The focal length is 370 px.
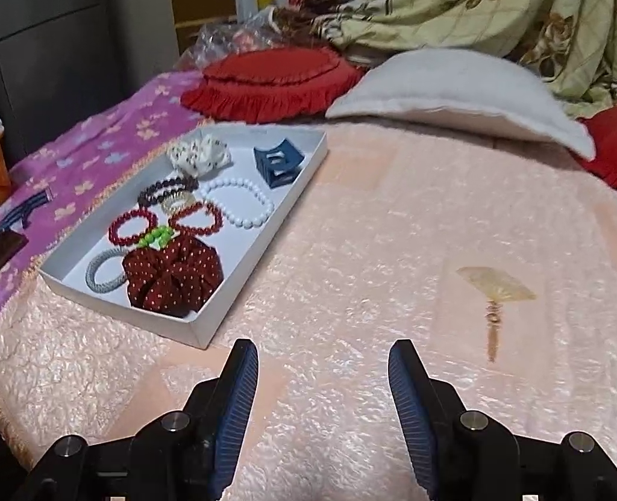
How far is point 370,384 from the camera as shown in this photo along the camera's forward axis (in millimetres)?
240

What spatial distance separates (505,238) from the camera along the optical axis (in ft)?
1.14

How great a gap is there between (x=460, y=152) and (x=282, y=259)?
33.0cm

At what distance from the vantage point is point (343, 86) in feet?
1.98

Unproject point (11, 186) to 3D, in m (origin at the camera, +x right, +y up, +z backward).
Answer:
(-0.547, 0.119, -0.516)

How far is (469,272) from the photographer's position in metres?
0.32

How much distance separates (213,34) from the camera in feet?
2.99

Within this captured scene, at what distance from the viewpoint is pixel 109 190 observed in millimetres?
475

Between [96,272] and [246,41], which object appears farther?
[246,41]

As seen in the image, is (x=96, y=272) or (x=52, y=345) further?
(x=96, y=272)

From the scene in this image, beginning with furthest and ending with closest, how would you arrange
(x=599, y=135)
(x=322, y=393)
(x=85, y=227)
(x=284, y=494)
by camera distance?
(x=599, y=135) → (x=85, y=227) → (x=322, y=393) → (x=284, y=494)

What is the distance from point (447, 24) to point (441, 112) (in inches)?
22.08

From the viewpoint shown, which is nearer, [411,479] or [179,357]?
[411,479]

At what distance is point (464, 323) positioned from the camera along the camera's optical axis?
0.27 meters

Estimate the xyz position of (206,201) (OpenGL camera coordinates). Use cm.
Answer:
(-11.6, 5.6, -41.0)

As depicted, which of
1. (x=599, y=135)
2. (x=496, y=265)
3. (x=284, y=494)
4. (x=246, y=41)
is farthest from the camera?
(x=246, y=41)

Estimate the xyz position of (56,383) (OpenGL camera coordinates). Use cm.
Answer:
(-20.6, -10.8, -23.8)

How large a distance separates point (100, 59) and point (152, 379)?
158.1cm

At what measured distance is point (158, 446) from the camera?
0.07 m

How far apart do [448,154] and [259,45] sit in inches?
30.18

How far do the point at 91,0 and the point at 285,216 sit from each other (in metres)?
1.48

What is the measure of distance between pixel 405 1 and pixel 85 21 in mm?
1218

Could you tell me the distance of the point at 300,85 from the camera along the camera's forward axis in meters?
0.58
